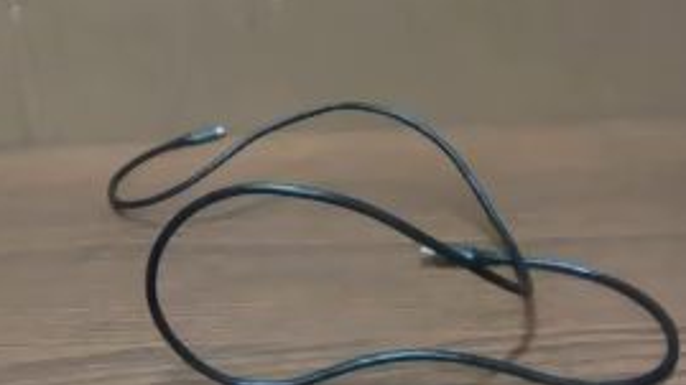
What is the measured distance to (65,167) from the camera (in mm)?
590

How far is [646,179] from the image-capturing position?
1.847 ft

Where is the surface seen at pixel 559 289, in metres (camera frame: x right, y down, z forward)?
(0.111, 0.050, 0.454)

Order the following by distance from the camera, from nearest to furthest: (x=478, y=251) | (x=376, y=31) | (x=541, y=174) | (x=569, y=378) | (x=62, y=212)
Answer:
1. (x=569, y=378)
2. (x=478, y=251)
3. (x=62, y=212)
4. (x=541, y=174)
5. (x=376, y=31)

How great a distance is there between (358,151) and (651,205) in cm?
19.4

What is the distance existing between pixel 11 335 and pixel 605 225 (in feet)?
1.13

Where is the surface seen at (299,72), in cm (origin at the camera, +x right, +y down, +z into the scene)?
(-3.4, -9.0, 62.0)

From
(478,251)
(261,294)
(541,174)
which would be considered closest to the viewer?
(261,294)

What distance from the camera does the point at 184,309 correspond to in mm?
434

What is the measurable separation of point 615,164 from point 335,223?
0.657 feet

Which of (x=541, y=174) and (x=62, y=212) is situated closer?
(x=62, y=212)

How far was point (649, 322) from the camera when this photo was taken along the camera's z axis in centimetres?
43.0

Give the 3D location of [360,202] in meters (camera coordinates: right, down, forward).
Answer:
(0.009, 0.006, 0.519)

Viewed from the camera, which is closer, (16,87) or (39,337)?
(39,337)

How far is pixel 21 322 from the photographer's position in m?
0.42

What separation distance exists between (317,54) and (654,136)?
0.808ft

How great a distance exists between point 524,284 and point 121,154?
1.021 ft

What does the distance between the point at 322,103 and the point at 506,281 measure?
0.23 metres

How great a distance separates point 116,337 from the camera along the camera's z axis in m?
0.41

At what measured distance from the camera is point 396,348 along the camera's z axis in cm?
40.9

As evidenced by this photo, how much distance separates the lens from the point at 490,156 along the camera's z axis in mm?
597

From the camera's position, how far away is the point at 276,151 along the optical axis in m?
0.61

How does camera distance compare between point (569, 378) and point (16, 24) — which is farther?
point (16, 24)
